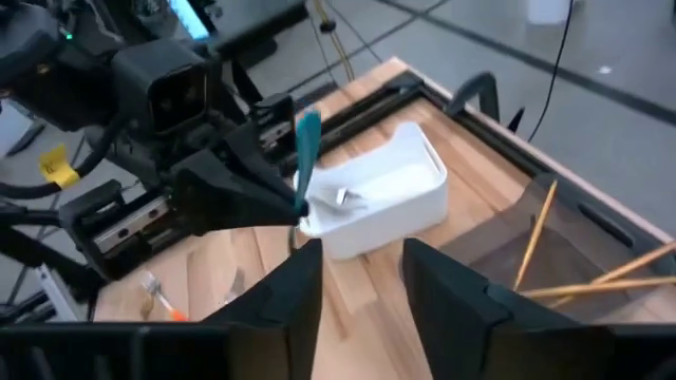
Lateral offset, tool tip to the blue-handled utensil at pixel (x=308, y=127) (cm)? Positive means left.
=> 2.4
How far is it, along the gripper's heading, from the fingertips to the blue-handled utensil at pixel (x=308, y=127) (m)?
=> 0.078
